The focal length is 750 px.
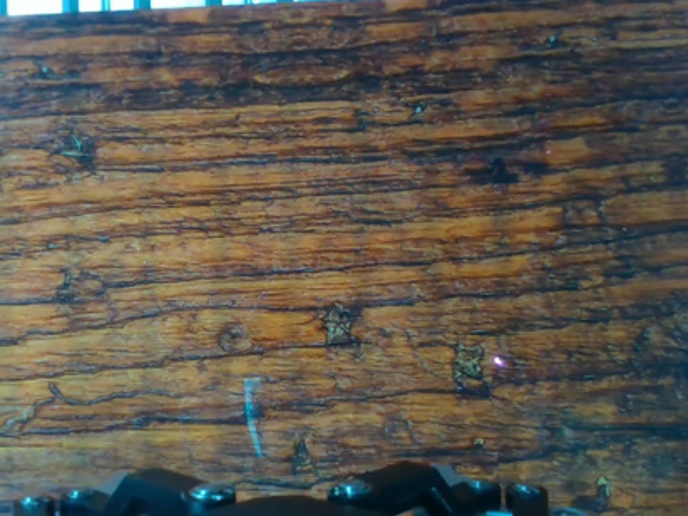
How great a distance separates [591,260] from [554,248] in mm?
22

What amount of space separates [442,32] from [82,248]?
0.775ft

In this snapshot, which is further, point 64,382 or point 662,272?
point 662,272

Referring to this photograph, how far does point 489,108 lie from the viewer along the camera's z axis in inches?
17.09

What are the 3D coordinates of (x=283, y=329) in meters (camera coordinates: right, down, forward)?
(-0.034, 0.040, 0.424)

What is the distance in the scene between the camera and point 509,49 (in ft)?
1.43

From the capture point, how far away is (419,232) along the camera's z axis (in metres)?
0.43

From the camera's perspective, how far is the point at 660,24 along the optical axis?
441mm

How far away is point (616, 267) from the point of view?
0.44 m

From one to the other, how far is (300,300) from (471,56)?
0.17 m

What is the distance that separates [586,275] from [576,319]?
25 mm

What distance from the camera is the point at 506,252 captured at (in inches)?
17.11

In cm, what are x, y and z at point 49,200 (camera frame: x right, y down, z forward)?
(-16.5, -3.2, 41.4)

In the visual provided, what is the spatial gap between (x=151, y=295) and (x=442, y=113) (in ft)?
0.64

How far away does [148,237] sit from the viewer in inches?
16.47

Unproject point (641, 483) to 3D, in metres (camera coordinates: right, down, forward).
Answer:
(0.168, 0.128, 0.441)

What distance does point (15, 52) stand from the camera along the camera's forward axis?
0.41 m

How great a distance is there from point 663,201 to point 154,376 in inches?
11.94

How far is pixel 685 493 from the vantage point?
443mm
